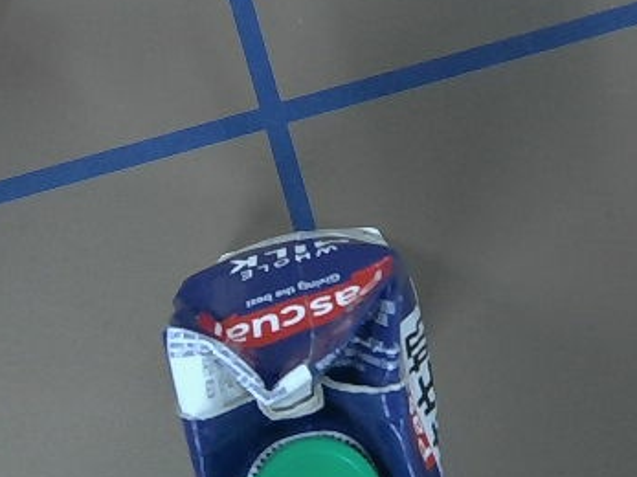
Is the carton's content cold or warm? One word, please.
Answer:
Unknown
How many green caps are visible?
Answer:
There is one green cap.
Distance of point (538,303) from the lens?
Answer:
0.386 meters.
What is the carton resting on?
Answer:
A grey surface with blue lines
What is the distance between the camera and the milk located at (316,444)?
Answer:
Maybe 0.194 meters.
